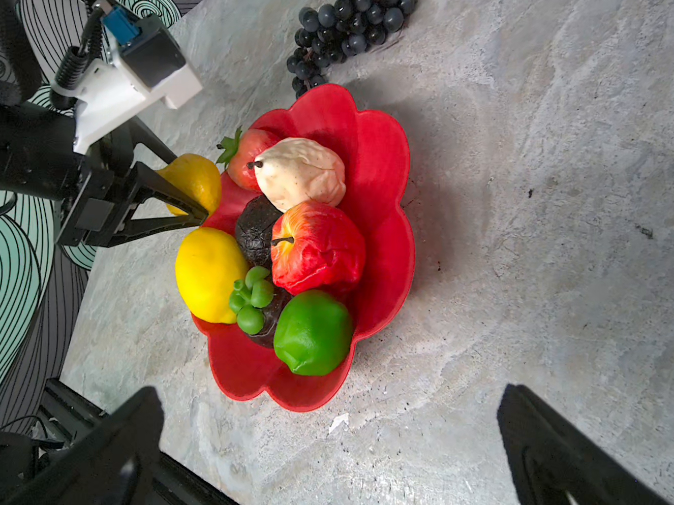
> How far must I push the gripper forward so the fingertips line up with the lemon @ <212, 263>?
187 mm.
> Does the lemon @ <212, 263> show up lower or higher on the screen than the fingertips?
Higher.
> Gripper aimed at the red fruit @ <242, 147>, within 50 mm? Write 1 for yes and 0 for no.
0
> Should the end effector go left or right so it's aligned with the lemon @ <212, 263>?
Left.
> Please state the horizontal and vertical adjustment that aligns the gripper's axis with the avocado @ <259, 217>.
60 mm left; 54 mm down.
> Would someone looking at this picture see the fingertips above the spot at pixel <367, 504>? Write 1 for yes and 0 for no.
1.
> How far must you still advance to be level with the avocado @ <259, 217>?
209 mm.
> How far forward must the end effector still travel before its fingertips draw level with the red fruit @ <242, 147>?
253 mm.
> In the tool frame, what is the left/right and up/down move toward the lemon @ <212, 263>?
101 mm left; 85 mm down.
